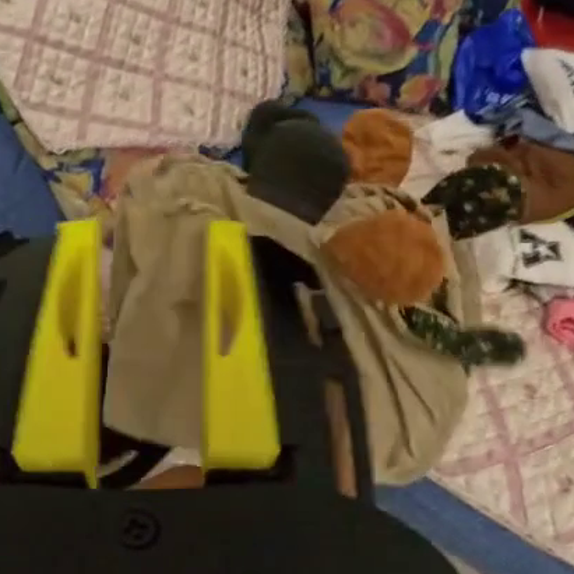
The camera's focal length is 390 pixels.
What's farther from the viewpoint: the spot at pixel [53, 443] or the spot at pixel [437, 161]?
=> The spot at pixel [437, 161]
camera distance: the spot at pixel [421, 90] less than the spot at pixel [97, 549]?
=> No
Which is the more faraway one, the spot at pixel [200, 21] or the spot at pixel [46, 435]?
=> The spot at pixel [200, 21]
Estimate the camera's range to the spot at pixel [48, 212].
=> 89.6 cm
